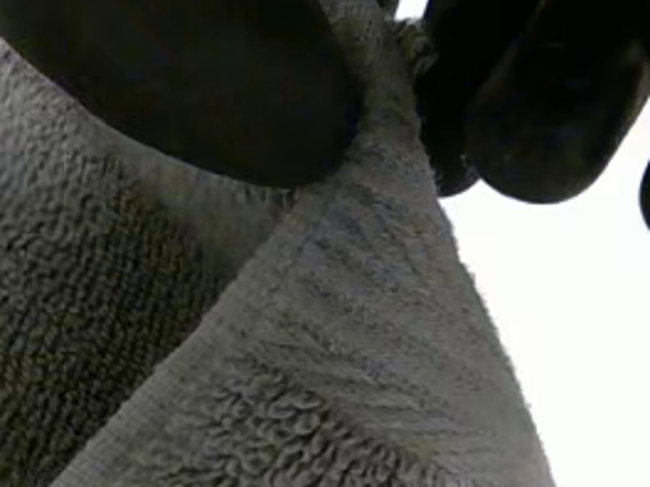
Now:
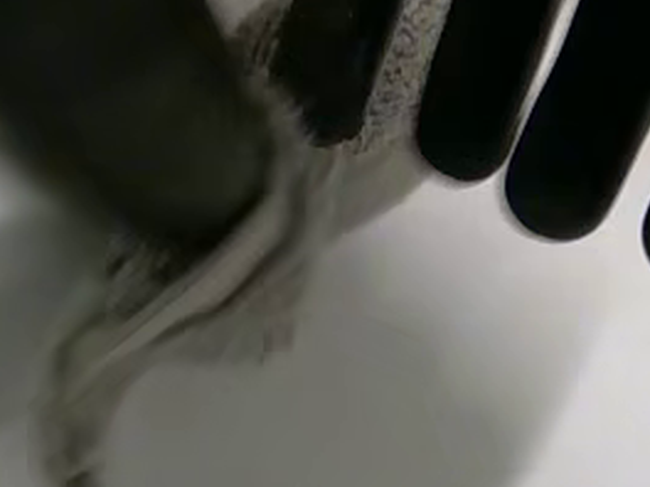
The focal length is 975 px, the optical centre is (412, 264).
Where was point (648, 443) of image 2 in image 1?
out of view
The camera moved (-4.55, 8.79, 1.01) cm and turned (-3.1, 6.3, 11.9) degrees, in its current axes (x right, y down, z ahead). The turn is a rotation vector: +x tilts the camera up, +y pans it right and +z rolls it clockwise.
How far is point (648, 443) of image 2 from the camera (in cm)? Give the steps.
In image 1: out of view, so can't triangulate
Depth ≈ 21.3 cm
